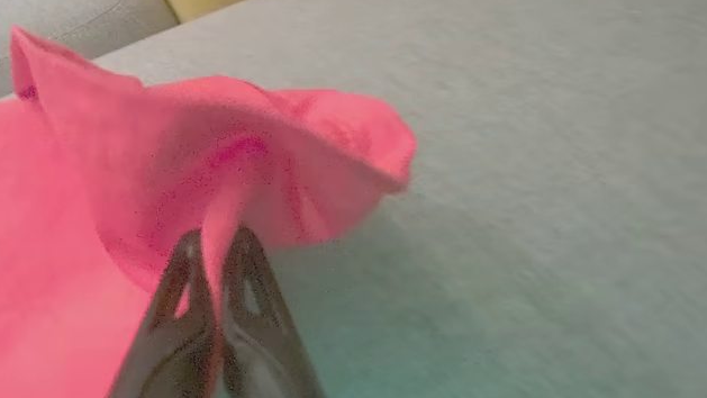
The z-distance from the camera to the point at (649, 361) is 15.5 cm.
The z-distance from the camera to the point at (471, 316) is 16.4 cm.
The z-distance from the camera to the point at (162, 23) is 52.0 cm.
The z-distance from the camera to the point at (543, 132) is 21.6 cm.
The z-distance from the camera to the point at (311, 202) is 13.7 cm.
